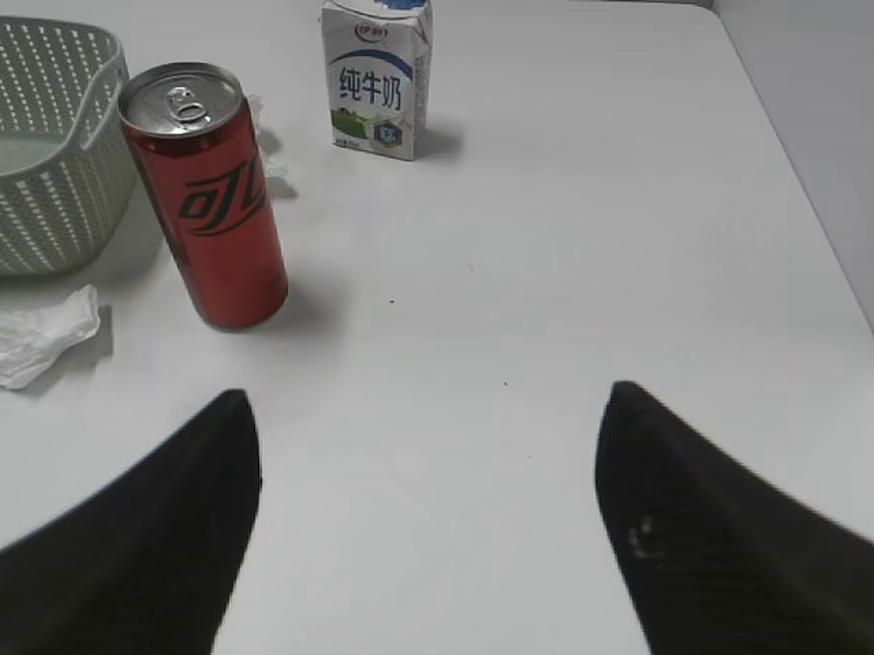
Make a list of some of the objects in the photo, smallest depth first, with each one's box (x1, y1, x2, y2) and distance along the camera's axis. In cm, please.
- red soda can: [119, 63, 288, 329]; 28.8 cm
- gray plastic basket: [0, 16, 135, 276]; 35.8 cm
- white tissue: [0, 285, 100, 389]; 36.0 cm
- white milk carton: [321, 0, 433, 160]; 43.4 cm
- white tissue: [247, 94, 288, 180]; 44.8 cm

